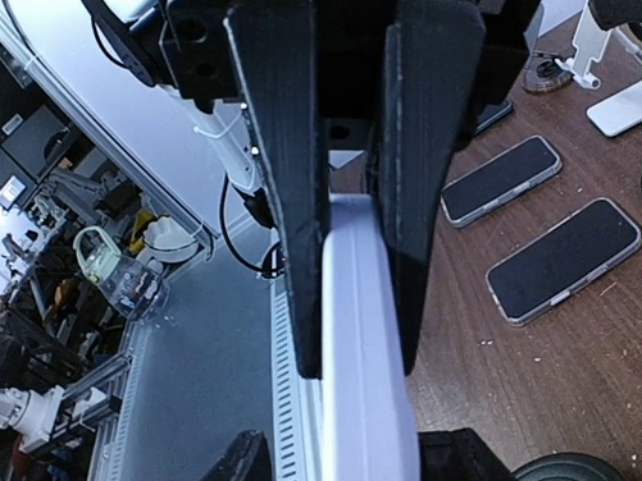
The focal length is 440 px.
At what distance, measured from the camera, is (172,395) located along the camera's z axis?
62.6 centimetres

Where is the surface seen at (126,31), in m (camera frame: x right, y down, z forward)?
(-0.181, -0.187, 0.338)

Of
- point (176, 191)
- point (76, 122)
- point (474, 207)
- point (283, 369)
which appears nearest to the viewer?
point (474, 207)

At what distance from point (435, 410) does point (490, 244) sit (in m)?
0.187

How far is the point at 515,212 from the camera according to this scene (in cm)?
44.5

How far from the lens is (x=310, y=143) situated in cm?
8.0

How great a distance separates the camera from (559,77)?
1.726 ft

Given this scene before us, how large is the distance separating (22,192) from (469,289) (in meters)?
4.310

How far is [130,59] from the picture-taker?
0.360 meters

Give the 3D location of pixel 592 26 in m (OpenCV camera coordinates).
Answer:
(0.286, -0.226, 0.358)

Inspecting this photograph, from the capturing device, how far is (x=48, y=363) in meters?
2.674

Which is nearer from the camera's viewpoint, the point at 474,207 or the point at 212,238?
the point at 474,207

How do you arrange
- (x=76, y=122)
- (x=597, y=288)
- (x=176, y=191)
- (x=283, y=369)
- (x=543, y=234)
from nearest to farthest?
(x=597, y=288) < (x=543, y=234) < (x=283, y=369) < (x=76, y=122) < (x=176, y=191)

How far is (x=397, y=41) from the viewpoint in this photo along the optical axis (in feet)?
0.256

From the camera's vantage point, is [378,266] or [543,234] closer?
[378,266]

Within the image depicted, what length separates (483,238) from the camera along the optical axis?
0.452 m

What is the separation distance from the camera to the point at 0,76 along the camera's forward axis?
703 millimetres

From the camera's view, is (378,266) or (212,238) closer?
(378,266)

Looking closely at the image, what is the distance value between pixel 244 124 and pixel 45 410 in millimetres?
826

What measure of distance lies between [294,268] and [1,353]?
2.701 metres

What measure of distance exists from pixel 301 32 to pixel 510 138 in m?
0.522

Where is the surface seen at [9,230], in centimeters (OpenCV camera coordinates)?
(-283.3, -4.9, 326.1)
